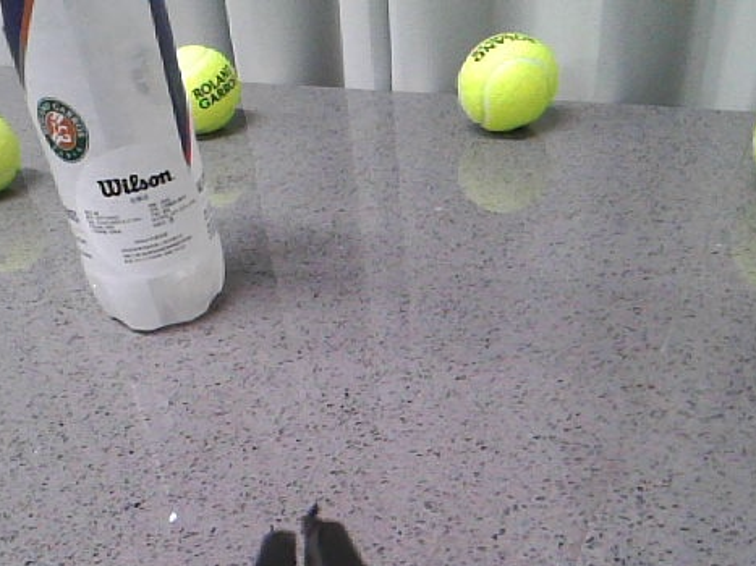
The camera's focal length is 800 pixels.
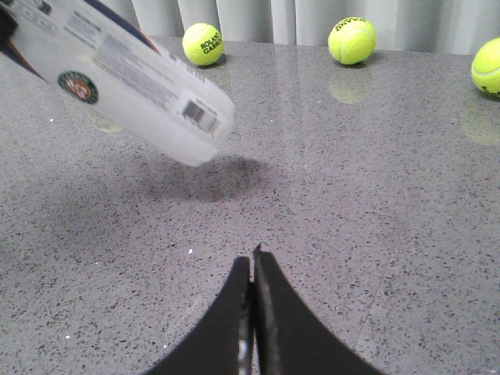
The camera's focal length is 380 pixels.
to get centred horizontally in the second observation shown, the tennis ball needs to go left.
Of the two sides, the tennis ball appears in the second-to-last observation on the right.
